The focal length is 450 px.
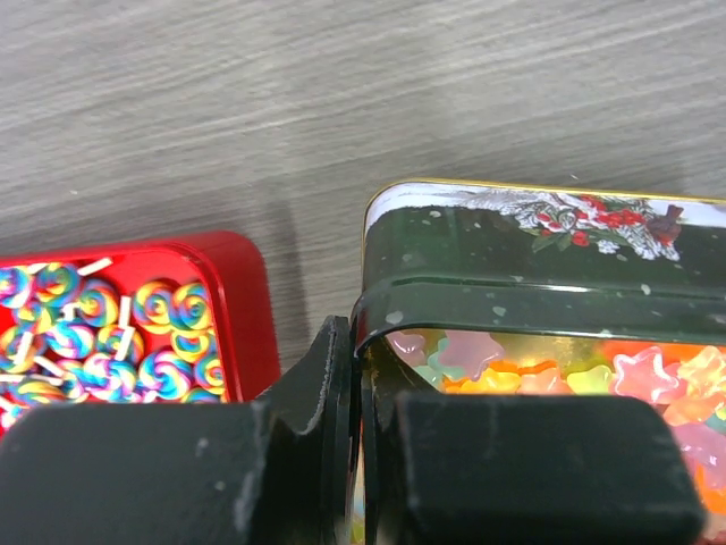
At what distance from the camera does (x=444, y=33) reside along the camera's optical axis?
0.650 feet

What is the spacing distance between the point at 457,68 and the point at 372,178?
0.204 ft

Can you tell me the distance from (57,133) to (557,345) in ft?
0.839

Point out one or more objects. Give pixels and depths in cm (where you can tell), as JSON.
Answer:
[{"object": "green tin", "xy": [511, 260]}, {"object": "star-shaped candies", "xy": [647, 375], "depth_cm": 16.8}]

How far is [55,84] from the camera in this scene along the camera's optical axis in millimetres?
221

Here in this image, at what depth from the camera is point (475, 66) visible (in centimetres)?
19.9

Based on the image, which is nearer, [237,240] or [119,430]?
[119,430]

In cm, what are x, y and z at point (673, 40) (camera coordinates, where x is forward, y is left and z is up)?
(18.9, -13.2, 10.1)

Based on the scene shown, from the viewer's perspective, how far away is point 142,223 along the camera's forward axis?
0.747 ft

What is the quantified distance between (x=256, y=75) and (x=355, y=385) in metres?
0.168

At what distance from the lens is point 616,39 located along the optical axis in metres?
0.191

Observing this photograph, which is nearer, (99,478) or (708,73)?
(99,478)

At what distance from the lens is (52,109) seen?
223 millimetres

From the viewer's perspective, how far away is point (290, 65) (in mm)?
207

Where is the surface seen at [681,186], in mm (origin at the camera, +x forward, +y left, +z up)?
(198, -143, 40)

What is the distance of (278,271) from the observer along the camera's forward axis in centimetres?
22.5

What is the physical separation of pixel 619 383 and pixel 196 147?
21.5 centimetres

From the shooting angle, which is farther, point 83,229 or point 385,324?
point 83,229
